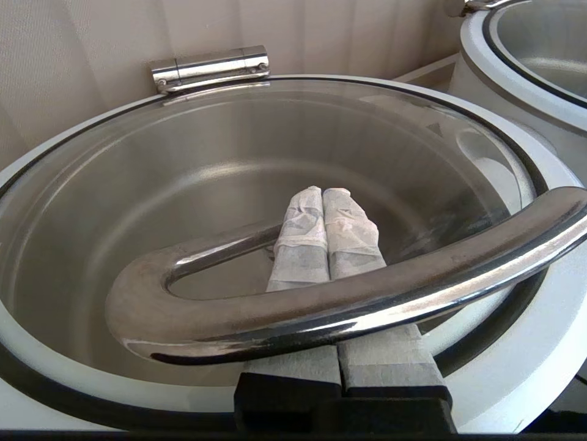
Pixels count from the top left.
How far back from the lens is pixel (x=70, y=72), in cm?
35.8 cm
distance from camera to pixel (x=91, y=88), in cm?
37.5 cm
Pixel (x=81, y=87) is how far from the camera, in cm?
37.0 cm
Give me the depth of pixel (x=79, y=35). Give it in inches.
13.6 in
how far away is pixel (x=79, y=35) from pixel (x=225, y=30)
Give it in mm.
138 mm
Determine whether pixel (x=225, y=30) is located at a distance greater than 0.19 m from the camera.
Yes
